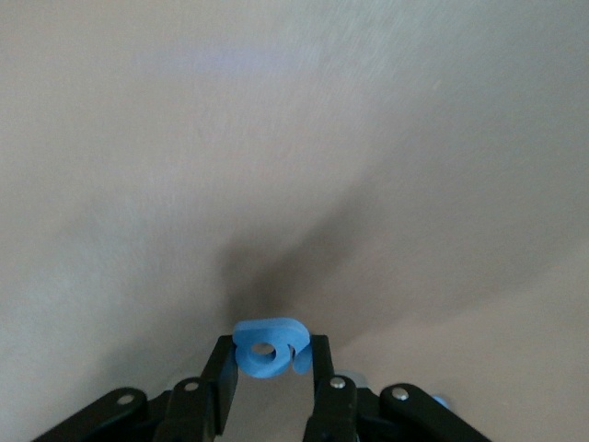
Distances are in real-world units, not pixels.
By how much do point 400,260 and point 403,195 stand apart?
0.030 m

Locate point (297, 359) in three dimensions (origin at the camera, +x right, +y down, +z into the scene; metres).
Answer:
(0.001, 0.059, 0.152)

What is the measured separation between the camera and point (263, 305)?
0.551 ft

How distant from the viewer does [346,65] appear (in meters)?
0.144

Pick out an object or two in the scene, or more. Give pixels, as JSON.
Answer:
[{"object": "small blue letter", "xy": [270, 347]}]

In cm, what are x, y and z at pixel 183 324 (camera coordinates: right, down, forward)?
(-5.4, 4.9, 17.0)

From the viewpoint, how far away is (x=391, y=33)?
142 millimetres

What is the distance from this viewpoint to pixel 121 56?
14.2 centimetres

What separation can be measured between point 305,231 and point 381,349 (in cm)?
7.1

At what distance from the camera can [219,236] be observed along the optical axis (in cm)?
16.0

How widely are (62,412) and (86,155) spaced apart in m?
0.132

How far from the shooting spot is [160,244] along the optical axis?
6.32 inches

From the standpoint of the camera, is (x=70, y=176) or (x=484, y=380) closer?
(x=70, y=176)

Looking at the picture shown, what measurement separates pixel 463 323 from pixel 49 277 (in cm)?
19.7

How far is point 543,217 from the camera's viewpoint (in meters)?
0.160

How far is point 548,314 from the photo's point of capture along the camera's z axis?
0.172m

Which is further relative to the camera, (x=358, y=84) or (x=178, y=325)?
(x=178, y=325)
